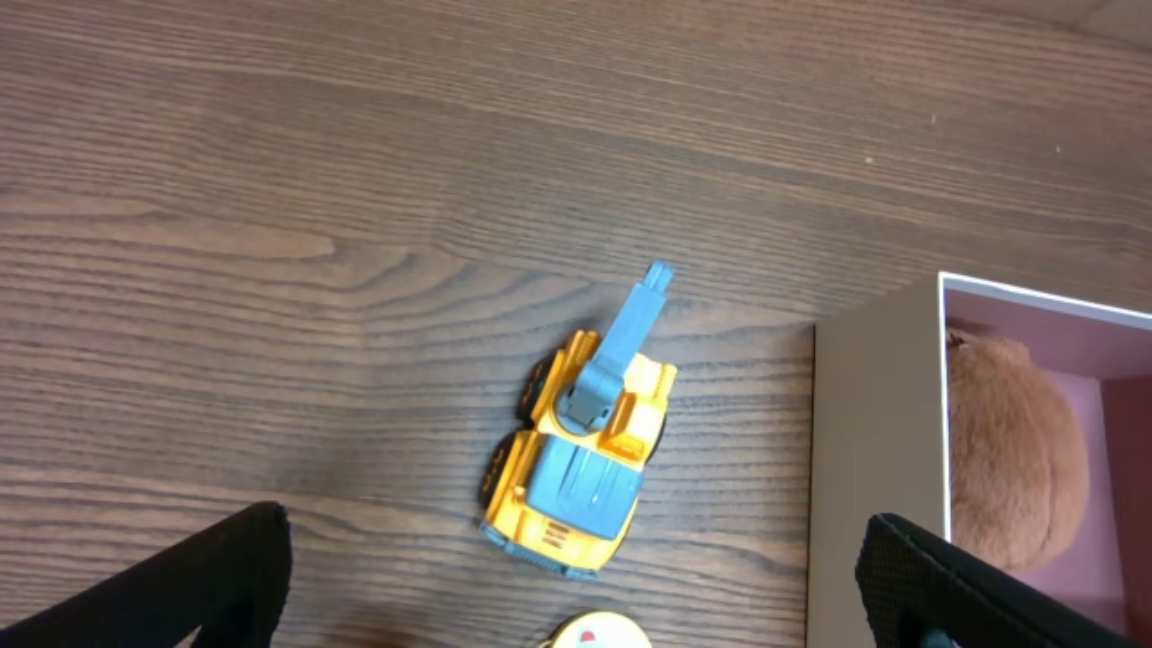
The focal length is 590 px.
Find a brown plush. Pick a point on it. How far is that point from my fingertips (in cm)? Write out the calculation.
Where the fingertips would meet: at (573, 532), depth ≈ 9.5 cm
Brown plush: at (1017, 438), depth ≈ 24.2 cm
Forward = object depth − fingertip depth = 24.2 − 9.5 = 14.7 cm
Right of the fingertips ≈ 18.4 cm
Down from the fingertips ≈ 1.3 cm
Total distance = √(forward² + right² + down²) = √(14.7² + 18.4² + 1.3²) = 23.6 cm
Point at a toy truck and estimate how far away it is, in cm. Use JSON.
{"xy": [566, 470], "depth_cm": 21.6}
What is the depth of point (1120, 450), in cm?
33.1
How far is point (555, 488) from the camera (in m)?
0.215
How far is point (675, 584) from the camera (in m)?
0.279
